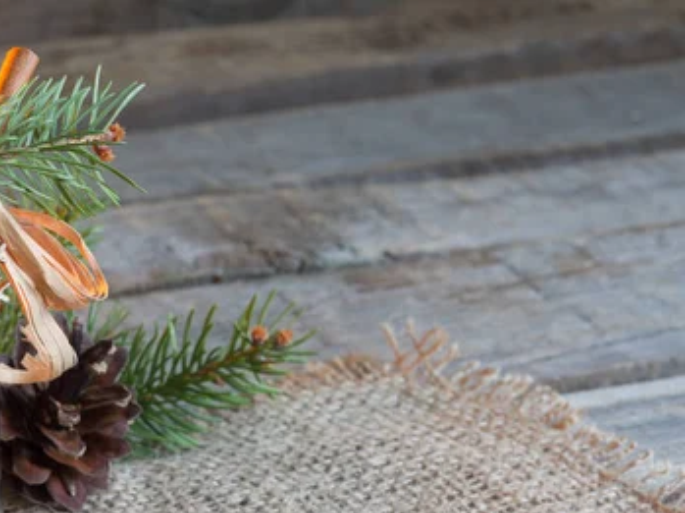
Compute the depth of the pine cone at <67, 425> in camera coordinates. [centimeters]
approximately 52.7 centimeters

